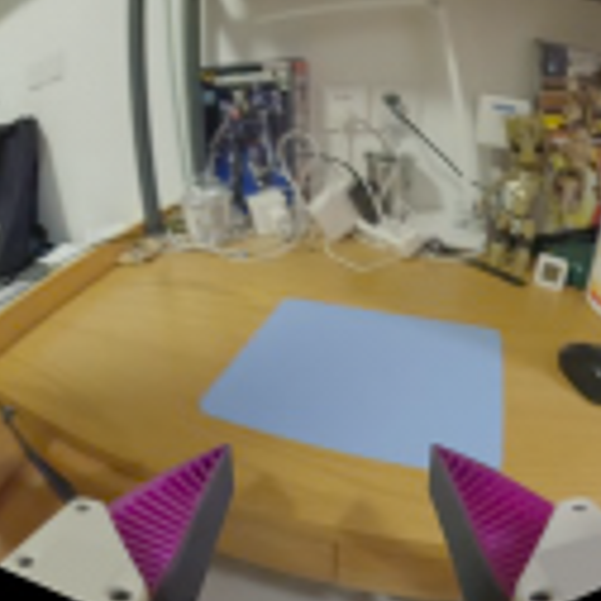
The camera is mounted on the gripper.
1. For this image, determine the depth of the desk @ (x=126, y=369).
It's roughly 43.4cm from the lens.
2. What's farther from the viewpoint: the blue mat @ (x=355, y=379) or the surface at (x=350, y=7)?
My answer is the surface at (x=350, y=7).
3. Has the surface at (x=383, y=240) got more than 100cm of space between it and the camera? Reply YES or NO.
NO
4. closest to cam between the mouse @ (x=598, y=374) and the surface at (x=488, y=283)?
The mouse @ (x=598, y=374) is nearer the lens.
